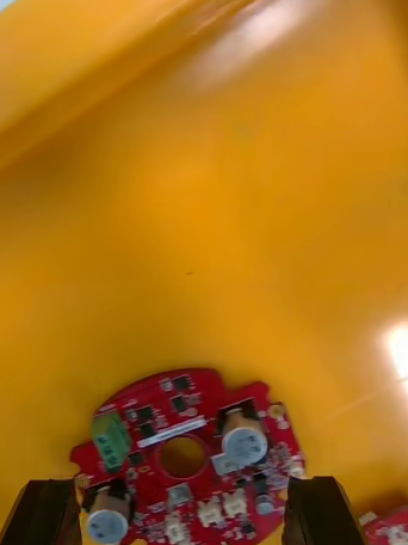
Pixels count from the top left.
Pixel (179, 244) appears at a camera distance of 16.4 cm.
Between pixel (368, 496) and the circuit board near (187, 463), the distance is 9.0 cm.
The direct distance between pixel (75, 348) and pixel (63, 397) works out to 2.3 cm.
The z-distance from the camera to the circuit board near (187, 463) is 19.5 cm.
The distance between the lens and pixel (316, 112) is 15.2 cm.
